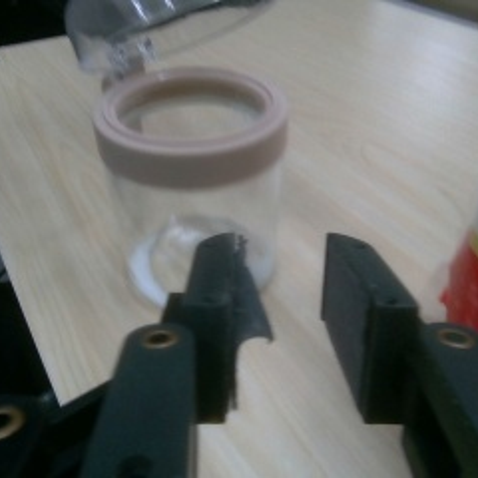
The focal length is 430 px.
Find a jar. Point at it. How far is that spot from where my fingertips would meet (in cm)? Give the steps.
Where the fingertips would meet: at (274, 264), depth ≈ 11.2 cm
Jar: at (190, 122), depth ≈ 20.6 cm
Ahead = object depth − fingertip depth = 20.6 − 11.2 = 9.4 cm
Right of the fingertips ≈ -3.3 cm
Down from the fingertips ≈ -6.2 cm
Straight-line distance = √(ahead² + right² + down²) = √(9.4² + (-3.3)² + (-6.2)²) = 11.7 cm
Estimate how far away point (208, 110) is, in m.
0.205
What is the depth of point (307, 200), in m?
0.283
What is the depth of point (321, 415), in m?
0.176
